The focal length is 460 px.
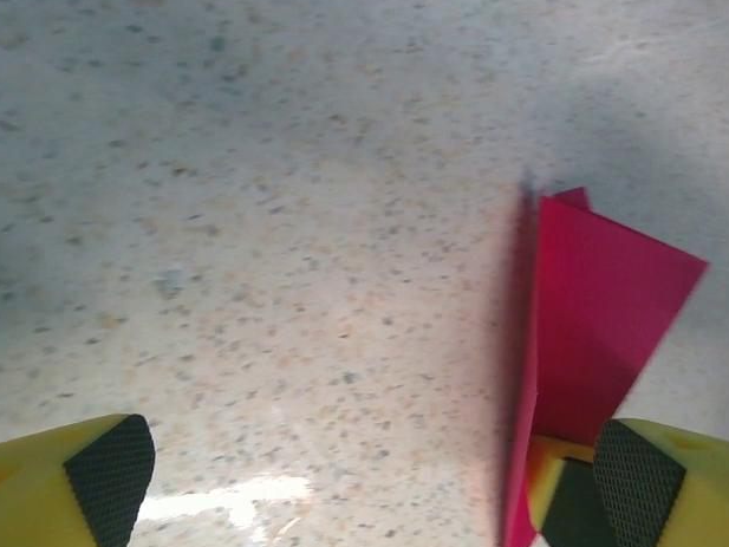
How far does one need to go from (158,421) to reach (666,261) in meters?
0.22

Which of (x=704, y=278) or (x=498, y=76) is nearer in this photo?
(x=498, y=76)

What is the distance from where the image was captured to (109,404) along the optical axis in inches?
4.96

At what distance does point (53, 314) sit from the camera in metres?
0.12

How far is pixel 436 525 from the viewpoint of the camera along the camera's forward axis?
207mm

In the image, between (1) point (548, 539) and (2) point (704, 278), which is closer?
(1) point (548, 539)

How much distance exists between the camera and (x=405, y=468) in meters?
0.19

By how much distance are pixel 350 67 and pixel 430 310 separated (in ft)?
0.32

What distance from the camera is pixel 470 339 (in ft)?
0.68

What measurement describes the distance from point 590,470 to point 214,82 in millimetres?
192

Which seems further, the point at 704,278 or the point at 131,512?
the point at 704,278

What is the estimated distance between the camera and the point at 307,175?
0.15 meters

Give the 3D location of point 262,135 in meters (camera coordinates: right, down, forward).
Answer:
(-0.032, -0.043, 0.144)

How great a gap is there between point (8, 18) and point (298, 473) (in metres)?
0.15

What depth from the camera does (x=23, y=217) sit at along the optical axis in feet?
0.36

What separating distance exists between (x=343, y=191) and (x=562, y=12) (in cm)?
15.8

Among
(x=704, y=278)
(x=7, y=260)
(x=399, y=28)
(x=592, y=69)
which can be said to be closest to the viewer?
(x=7, y=260)

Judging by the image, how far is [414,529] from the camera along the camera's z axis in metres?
0.20

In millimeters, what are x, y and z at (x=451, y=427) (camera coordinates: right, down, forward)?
(39, 69, 206)

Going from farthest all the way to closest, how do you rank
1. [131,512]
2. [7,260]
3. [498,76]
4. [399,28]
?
1. [498,76]
2. [399,28]
3. [7,260]
4. [131,512]

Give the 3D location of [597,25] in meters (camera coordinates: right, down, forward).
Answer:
(0.124, -0.133, 0.242)

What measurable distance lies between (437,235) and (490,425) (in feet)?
0.33

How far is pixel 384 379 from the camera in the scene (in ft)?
0.59
